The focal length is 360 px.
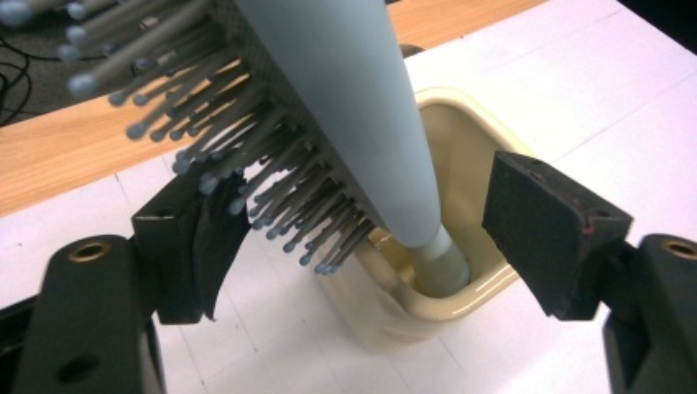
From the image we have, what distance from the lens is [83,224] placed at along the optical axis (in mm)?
223

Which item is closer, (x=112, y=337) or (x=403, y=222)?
(x=112, y=337)

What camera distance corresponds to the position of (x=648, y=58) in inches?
13.81

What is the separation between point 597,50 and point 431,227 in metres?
0.38

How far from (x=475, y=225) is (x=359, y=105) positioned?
140 mm

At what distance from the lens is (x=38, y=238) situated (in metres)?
0.22

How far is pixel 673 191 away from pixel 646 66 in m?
0.15

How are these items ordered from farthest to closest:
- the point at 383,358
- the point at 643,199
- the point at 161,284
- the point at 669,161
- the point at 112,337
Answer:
the point at 669,161, the point at 643,199, the point at 383,358, the point at 161,284, the point at 112,337

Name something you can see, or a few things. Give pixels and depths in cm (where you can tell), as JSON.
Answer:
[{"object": "cream holder", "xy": [459, 288]}, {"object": "hairbrush", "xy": [346, 123], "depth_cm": 6.9}]

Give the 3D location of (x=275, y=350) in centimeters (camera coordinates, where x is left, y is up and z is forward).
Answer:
(4.1, -8.5, 19.7)

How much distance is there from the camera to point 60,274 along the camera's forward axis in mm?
63

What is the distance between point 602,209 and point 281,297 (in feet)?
0.57

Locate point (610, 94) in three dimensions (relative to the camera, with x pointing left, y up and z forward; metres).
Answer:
(-0.238, 0.094, 0.321)

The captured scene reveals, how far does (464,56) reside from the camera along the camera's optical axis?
330 millimetres

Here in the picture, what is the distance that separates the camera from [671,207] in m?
0.27

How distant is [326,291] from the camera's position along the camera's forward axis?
20.8 centimetres

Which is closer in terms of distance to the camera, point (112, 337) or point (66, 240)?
point (112, 337)

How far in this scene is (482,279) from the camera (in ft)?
0.37
